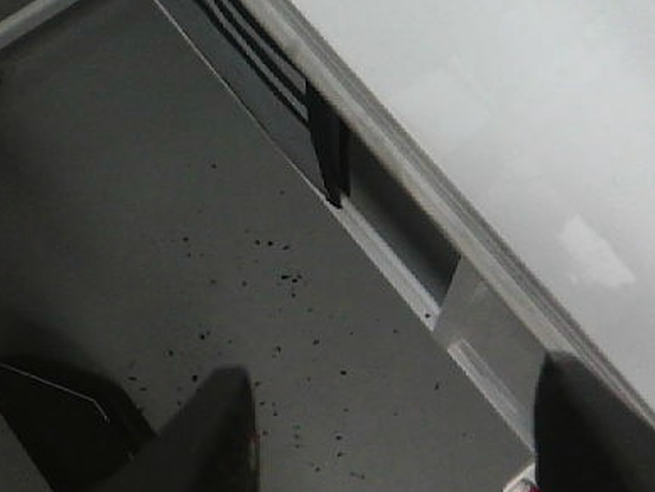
Comparing how far the spot at (174,389) and the spot at (324,188) are from the camera, the nearer is the spot at (324,188).
Looking through the camera, the spot at (319,9) is about 35.0 centimetres away.
From the spot at (174,389) to the spot at (319,9) it is 87.2 centimetres.
Looking at the spot at (463,486) and the spot at (529,176), what sits nearer the lens is the spot at (529,176).
Of the spot at (134,129) and the spot at (233,443), nearest the camera position is the spot at (233,443).
As the crow flies, the spot at (134,129) to the spot at (529,176) is 102.3 centimetres.
